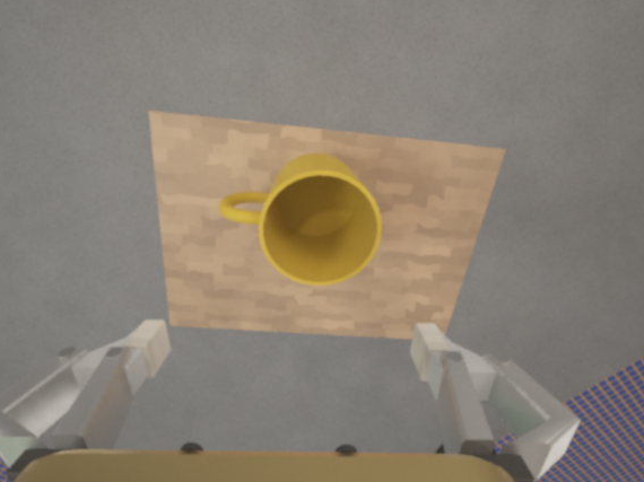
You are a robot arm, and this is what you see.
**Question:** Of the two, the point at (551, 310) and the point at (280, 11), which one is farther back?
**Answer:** The point at (551, 310) is further.

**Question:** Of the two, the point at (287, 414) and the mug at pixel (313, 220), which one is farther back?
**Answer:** The point at (287, 414) is further.

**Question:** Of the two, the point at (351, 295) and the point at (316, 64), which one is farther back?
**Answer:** The point at (351, 295) is further.

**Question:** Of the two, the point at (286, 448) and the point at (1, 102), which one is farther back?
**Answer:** The point at (286, 448) is further.

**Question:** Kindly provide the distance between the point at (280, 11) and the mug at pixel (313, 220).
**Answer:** Straight line: 0.177 m.

